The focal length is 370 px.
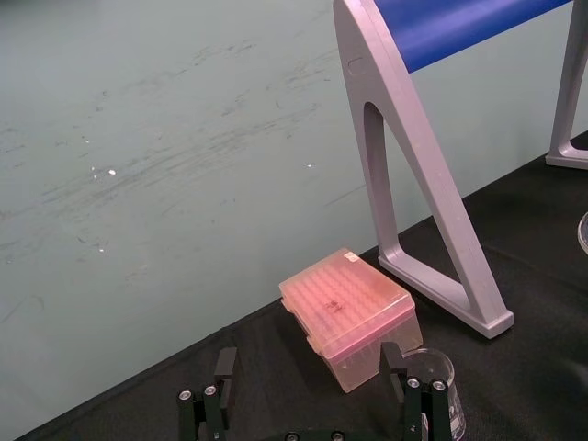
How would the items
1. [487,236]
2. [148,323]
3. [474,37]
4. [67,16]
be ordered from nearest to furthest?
[474,37] < [487,236] < [67,16] < [148,323]

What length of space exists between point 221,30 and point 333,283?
1.605 ft

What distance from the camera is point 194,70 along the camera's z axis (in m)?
0.60

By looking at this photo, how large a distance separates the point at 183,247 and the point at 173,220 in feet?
0.19

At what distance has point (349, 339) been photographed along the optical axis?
252mm

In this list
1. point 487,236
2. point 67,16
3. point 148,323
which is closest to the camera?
point 487,236

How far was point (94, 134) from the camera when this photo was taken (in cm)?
58.5

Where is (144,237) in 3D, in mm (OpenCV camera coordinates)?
(-273, 30, 652)

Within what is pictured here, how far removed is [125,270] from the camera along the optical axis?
66.0 centimetres

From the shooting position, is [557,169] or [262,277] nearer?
[557,169]

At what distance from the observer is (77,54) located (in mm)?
551

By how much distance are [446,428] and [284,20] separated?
2.136 feet

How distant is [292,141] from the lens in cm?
68.3

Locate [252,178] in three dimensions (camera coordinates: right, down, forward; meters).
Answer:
(-0.084, -0.078, 0.680)

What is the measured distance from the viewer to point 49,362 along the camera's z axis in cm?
67.5

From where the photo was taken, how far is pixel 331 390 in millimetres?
281

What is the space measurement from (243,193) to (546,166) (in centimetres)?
47.0

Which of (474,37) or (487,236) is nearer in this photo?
(474,37)

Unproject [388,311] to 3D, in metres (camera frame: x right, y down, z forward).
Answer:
(0.064, 0.065, 0.258)

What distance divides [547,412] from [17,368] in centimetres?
81.6

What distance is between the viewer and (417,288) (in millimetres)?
328

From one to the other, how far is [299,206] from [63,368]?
1.789ft
